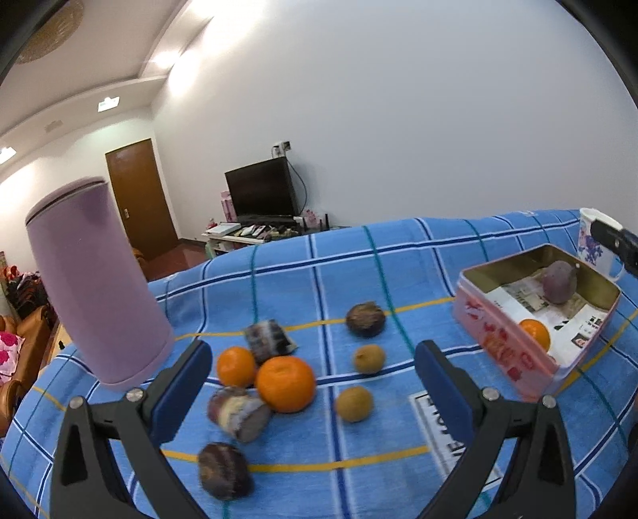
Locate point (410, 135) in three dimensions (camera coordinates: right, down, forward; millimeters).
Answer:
(524, -737, 1080)

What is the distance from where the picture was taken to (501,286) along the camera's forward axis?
0.780 feet

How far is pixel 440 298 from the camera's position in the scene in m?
0.256

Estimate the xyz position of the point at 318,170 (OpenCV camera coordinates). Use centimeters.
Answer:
(3.9, -70.8, 157.5)

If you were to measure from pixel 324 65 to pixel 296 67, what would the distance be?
23.9 cm

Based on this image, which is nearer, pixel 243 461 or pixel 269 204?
pixel 243 461

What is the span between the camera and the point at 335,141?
138.0 centimetres

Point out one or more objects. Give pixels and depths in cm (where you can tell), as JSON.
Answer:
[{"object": "tall lilac cylinder", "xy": [95, 279]}, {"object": "blue checked cloth", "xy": [419, 255], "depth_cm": 28.6}, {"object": "purple fruit", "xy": [560, 281]}, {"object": "pink tin", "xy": [507, 352], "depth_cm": 14.4}, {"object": "printed label", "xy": [439, 424]}, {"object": "orange", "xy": [536, 333]}]

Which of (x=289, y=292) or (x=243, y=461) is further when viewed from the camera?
(x=289, y=292)

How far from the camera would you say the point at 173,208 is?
12.308ft

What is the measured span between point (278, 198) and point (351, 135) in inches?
28.44

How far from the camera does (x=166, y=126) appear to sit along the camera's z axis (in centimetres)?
275.2

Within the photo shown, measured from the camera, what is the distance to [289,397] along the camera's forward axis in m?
0.158

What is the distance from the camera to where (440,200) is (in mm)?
1150

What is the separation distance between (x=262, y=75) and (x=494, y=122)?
164.4cm

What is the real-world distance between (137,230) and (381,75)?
417.7 centimetres

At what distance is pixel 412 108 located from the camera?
98.7cm
